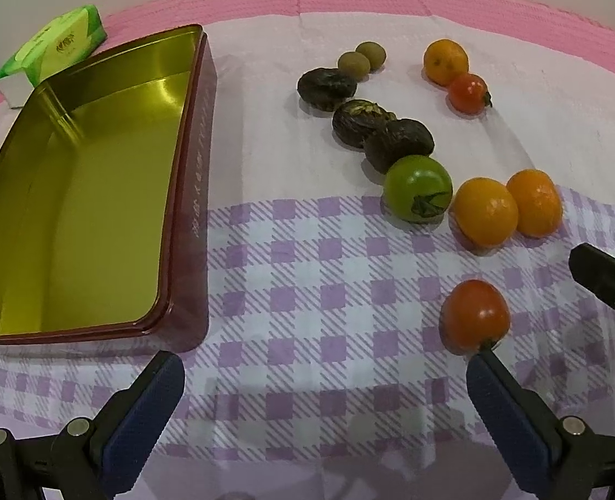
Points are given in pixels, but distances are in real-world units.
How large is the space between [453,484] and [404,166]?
0.16 meters

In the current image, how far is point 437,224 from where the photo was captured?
0.18m

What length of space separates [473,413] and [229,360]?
4.85 inches

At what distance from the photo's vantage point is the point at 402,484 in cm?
12.6

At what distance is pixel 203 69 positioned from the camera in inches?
7.83

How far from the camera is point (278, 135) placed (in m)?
0.22

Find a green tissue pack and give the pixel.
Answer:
[52,46]

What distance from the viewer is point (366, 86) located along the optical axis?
23.9 centimetres

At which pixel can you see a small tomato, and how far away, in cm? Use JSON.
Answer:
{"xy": [466, 92], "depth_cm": 20.7}

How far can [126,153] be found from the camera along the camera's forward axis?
0.22 meters

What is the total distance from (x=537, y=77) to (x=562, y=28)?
22.0 cm

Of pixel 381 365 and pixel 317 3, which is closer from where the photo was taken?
pixel 381 365

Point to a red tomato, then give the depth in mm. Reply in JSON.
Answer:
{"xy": [474, 316], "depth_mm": 136}

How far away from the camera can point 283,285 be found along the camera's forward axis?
0.563ft

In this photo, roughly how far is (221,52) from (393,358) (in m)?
0.29

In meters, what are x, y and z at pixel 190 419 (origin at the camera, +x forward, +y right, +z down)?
(0.143, -0.058, 0.082)

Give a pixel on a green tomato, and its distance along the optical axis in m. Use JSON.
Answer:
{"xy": [417, 188], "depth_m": 0.161}

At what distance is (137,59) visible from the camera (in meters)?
0.23

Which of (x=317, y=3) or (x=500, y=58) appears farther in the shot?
(x=317, y=3)

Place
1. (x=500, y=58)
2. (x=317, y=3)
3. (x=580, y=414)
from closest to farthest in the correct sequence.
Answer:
(x=580, y=414) < (x=500, y=58) < (x=317, y=3)

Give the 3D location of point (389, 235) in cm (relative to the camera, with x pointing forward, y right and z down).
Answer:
(18.1, 4.5, -0.8)
